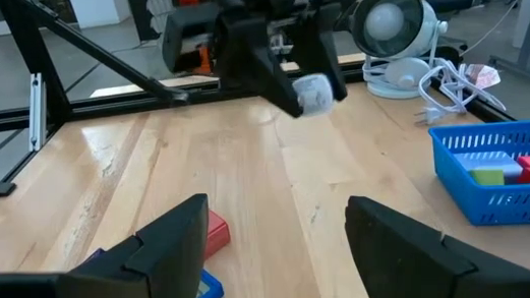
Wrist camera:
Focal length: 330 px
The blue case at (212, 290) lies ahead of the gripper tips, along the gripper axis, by 13 centimetres.
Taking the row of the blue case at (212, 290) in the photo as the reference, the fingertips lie above it.
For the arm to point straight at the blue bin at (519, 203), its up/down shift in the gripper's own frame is 9 centimetres down.
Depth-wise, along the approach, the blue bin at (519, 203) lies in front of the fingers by 16 centimetres.
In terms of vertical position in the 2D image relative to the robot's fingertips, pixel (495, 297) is further down.
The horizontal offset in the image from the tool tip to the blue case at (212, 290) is 4 centimetres to the left.
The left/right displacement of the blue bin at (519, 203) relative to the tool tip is 24 centimetres to the right.
